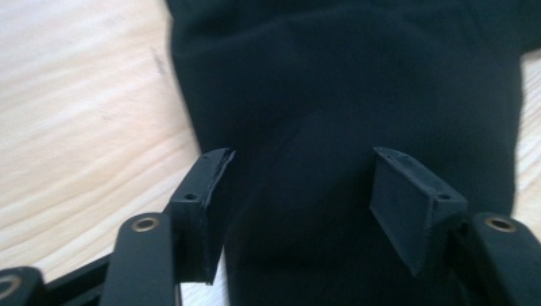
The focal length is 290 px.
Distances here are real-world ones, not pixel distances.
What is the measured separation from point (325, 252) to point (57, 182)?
5.89 inches

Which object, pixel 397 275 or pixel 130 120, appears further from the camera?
pixel 130 120

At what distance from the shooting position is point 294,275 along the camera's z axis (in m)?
0.106

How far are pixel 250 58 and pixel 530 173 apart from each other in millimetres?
149

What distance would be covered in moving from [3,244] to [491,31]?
0.289m

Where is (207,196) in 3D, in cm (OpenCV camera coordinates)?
(-1.6, 1.1, 7.2)

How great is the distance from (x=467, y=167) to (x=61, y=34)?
0.291 m

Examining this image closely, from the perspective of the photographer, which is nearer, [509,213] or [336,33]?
[509,213]

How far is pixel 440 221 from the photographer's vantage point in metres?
0.067

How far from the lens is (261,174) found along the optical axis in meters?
0.128

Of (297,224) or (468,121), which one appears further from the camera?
(468,121)

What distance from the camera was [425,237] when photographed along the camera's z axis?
0.226 ft

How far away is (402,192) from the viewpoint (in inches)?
3.23

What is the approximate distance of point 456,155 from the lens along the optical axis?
0.420 ft

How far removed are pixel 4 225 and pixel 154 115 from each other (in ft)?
0.310

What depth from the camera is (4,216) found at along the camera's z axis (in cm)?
15.4

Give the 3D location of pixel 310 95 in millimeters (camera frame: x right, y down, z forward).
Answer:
(21, -30, 151)

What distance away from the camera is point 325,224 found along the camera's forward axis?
4.38 inches

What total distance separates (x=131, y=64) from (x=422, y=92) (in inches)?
7.31

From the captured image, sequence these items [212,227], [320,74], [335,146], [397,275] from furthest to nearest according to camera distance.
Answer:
[320,74]
[335,146]
[397,275]
[212,227]

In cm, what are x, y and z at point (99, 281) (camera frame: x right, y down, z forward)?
(-3.6, 2.7, 6.0)

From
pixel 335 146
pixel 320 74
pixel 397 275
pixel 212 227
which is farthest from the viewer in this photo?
pixel 320 74

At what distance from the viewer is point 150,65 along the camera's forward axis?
0.658 feet
